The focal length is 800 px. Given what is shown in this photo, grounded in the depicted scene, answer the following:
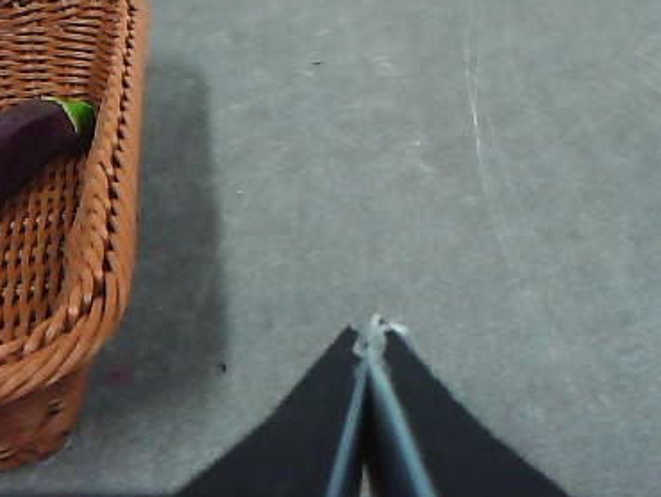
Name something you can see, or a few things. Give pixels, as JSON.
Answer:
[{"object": "basket", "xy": [59, 283]}]

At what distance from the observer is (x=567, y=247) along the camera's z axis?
334mm

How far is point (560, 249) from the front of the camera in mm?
333

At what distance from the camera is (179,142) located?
0.416 meters

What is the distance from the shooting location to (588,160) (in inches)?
15.16

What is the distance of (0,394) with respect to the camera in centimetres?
21.1

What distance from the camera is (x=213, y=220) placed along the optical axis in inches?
14.20

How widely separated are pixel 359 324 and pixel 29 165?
16.2 centimetres

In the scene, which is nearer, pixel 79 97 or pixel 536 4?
pixel 79 97

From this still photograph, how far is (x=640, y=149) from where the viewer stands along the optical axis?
15.35 inches

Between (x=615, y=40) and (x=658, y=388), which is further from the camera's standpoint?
(x=615, y=40)

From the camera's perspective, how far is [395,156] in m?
0.397

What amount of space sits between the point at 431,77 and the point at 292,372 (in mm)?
237

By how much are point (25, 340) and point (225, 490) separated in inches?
6.06

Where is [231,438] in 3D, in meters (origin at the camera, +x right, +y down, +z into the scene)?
(-0.032, 0.061, 0.268)

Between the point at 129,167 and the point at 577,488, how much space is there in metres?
0.180

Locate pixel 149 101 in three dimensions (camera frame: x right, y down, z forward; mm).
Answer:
(-102, -83, 454)

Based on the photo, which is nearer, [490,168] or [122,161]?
[122,161]
